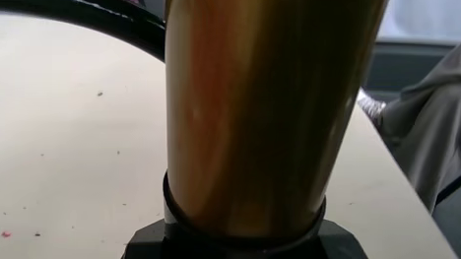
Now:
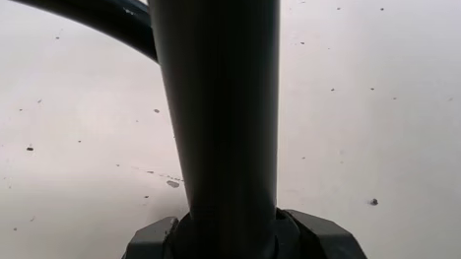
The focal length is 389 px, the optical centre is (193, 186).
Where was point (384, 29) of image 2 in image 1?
hidden
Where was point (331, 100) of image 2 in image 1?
hidden
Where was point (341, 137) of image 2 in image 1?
hidden
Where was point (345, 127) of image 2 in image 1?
hidden
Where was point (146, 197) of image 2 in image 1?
out of view
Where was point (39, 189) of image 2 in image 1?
out of view
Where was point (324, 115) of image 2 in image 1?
hidden
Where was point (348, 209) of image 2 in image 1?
out of view
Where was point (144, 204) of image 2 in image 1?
out of view
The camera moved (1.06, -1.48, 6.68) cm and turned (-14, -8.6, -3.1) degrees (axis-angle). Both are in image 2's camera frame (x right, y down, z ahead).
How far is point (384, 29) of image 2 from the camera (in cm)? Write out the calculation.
In image 1: hidden, so can't triangulate
Estimated depth ≈ 18.7 cm
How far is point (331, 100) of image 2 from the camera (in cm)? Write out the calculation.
In image 1: hidden, so can't triangulate
Estimated depth ≈ 15.4 cm
